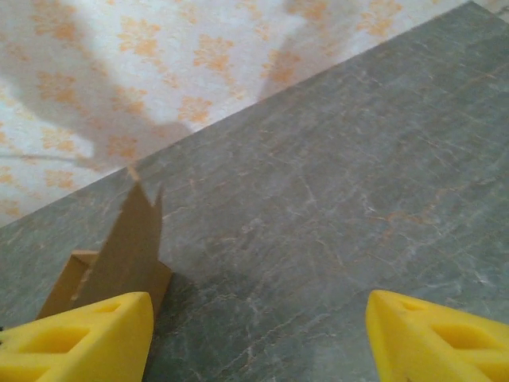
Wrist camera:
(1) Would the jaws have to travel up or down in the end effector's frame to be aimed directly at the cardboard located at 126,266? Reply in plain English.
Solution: You'd move down.
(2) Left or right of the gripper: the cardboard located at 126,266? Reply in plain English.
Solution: Left, as far as I can tell.
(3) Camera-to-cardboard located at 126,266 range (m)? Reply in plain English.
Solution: Approximately 0.204 m.
